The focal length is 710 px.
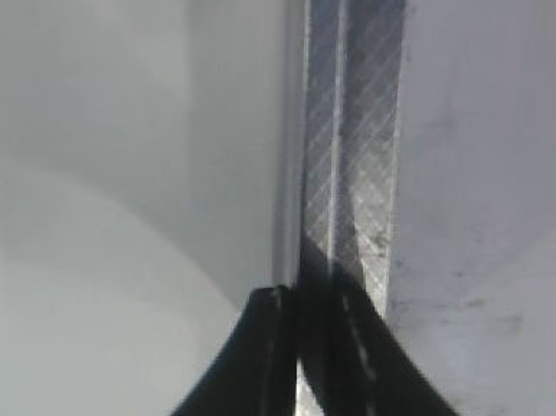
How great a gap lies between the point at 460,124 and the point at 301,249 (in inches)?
1.30

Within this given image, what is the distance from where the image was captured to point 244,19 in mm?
106

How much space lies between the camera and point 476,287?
12.6 centimetres

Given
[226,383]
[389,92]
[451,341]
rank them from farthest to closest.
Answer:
1. [451,341]
2. [389,92]
3. [226,383]

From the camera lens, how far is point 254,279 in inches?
4.88

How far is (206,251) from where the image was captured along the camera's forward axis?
4.75 inches

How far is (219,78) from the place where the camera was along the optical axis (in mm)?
109

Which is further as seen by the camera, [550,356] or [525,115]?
[550,356]

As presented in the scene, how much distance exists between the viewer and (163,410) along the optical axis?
0.132 m

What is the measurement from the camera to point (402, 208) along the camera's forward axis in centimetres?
11.8

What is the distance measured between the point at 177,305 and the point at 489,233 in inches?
2.16

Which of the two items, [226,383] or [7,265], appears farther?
[7,265]

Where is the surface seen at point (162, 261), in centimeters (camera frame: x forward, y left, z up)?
(12.0, 1.9, -0.9)

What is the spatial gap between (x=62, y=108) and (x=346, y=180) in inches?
1.79

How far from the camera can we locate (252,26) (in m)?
0.106

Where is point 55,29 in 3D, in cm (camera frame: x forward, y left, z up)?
(10.3, 3.2, 2.6)

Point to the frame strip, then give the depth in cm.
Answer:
[355,48], 10.6 cm
